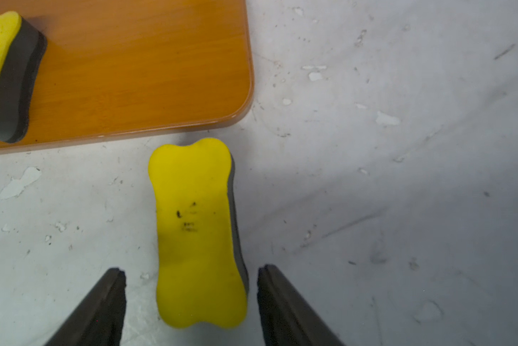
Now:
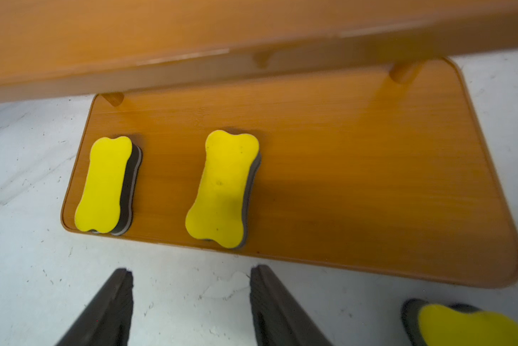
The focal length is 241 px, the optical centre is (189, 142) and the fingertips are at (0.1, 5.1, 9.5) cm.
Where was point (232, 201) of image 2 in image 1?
out of view
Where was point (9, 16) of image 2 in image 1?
out of view
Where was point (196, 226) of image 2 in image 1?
out of view
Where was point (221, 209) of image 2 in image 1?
out of view
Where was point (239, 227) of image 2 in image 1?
out of view
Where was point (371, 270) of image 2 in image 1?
[134, 133]
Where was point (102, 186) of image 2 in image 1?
out of view
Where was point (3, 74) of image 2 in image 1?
out of view
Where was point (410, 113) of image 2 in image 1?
out of view
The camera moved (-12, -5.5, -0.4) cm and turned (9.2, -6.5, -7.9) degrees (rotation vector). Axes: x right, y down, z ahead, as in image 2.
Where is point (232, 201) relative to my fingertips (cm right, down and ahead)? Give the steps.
Same point in image 1: out of view, so can't triangulate
Depth by eye: about 15.3 cm
Right of the camera: about 2.7 cm
Down from the camera: about 3.5 cm
Offset = (right, down, depth) - fingertips = (2.7, 3.5, 15.3) - (0.1, 5.1, 9.5) = (2.6, -1.6, 5.8) cm
Between the fingers? no
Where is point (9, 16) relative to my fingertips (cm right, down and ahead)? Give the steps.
Same point in image 1: out of view, so can't triangulate
Depth by eye: about 9.1 cm
Right of the camera: about -6.8 cm
Down from the camera: about -4.4 cm
Offset = (right, down, depth) - fingertips = (-6.8, -4.4, 9.1) - (0.1, 5.1, 9.5) = (-6.9, -9.5, -0.4) cm
Between the fingers? no
